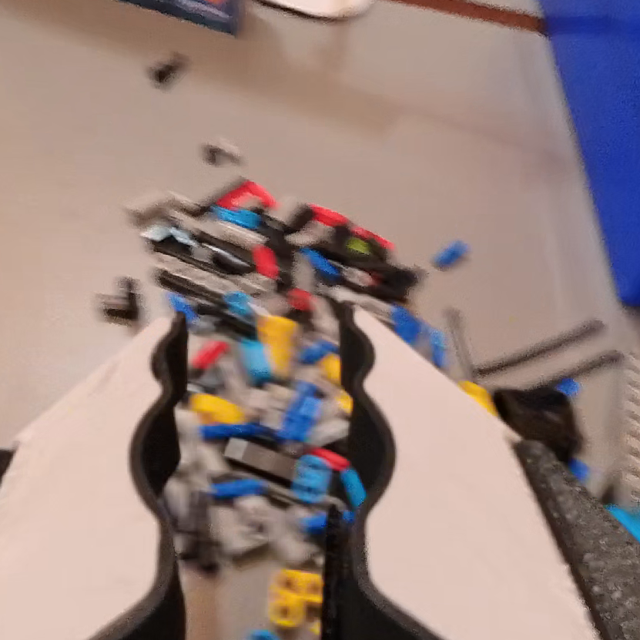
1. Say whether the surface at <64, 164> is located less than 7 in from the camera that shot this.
no
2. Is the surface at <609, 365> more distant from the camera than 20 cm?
yes
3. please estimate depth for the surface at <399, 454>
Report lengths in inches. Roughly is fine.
Around 4 in.
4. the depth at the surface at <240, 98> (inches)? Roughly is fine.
Approximately 12 in.
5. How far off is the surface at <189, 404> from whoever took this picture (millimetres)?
Roughly 207 mm from the viewpoint.
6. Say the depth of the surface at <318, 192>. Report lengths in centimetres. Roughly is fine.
It's roughly 28 cm from the lens.
